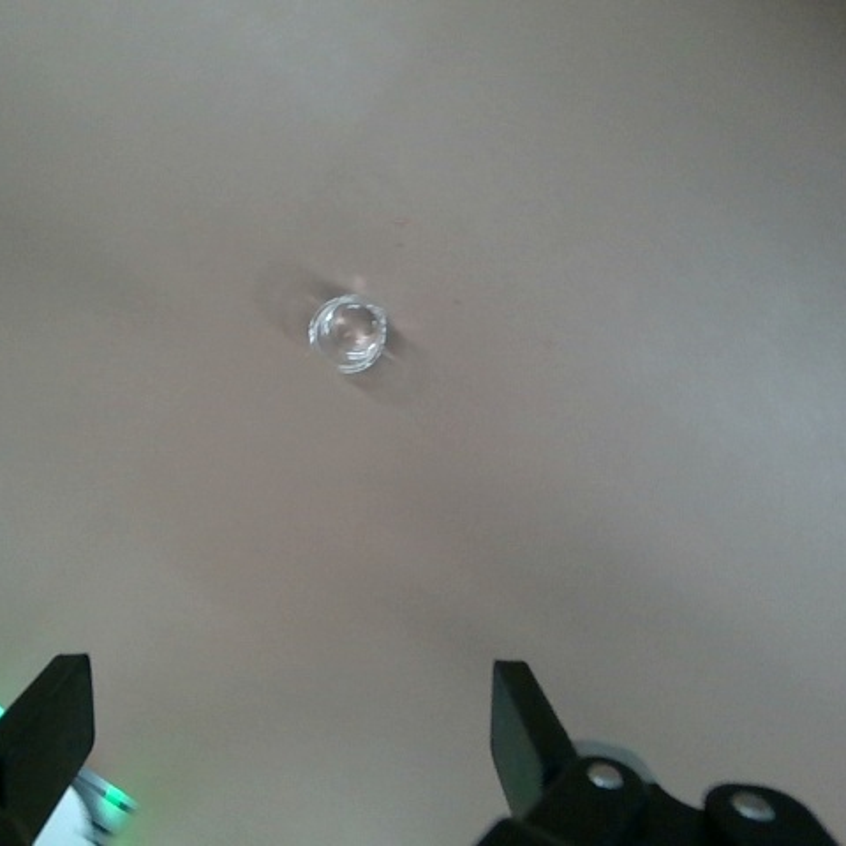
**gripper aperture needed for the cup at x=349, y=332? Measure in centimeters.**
That'd be about 5.5 cm.

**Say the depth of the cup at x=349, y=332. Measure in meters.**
The depth is 0.489 m.

